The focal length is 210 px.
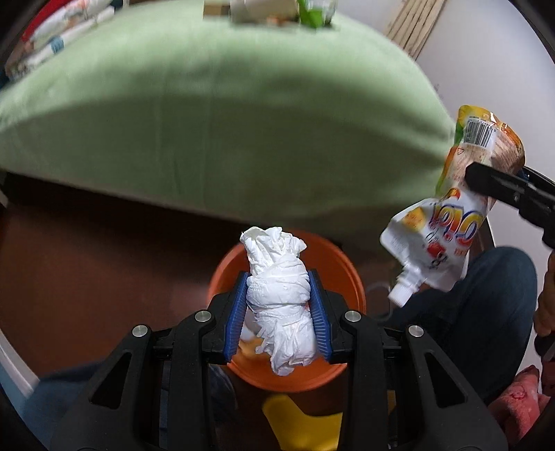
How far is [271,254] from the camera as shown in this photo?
11.1 cm

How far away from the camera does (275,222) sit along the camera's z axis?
0.336 metres

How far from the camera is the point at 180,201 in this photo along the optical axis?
0.327m

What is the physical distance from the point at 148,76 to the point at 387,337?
271mm

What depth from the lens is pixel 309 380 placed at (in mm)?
248

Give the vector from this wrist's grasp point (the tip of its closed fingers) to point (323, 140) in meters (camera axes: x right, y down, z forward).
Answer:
(0.045, -0.122, 0.074)

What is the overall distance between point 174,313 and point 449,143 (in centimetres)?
64.5

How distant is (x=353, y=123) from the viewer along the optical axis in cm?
18.3

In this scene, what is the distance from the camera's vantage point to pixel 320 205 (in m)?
0.283

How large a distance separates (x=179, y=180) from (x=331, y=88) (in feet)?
0.760

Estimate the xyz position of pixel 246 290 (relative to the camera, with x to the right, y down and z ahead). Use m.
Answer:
(-0.017, 0.033, 0.105)

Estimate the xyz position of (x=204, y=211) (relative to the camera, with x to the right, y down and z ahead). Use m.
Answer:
(-0.125, -0.025, 0.344)

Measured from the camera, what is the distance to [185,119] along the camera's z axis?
192 mm

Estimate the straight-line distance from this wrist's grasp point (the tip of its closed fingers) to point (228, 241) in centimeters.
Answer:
46.9

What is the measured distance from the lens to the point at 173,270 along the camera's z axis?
20.24 inches

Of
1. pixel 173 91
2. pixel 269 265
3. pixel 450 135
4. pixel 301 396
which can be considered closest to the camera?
pixel 269 265

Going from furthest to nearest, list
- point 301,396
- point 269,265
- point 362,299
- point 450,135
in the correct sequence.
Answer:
point 301,396 → point 362,299 → point 450,135 → point 269,265

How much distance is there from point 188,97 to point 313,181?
171mm

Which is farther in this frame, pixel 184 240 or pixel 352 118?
pixel 184 240

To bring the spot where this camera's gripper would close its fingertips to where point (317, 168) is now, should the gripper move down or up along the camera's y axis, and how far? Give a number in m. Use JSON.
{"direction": "up", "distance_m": 0.100}

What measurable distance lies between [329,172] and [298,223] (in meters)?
0.110

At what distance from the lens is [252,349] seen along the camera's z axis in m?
0.335

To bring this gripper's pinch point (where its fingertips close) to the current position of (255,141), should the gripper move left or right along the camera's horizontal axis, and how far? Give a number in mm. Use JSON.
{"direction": "left", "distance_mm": 24}

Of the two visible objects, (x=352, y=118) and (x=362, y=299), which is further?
(x=362, y=299)

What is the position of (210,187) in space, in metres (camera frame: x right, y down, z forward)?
(-0.096, -0.053, 0.286)

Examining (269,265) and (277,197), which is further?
(277,197)

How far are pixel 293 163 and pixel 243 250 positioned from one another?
144mm
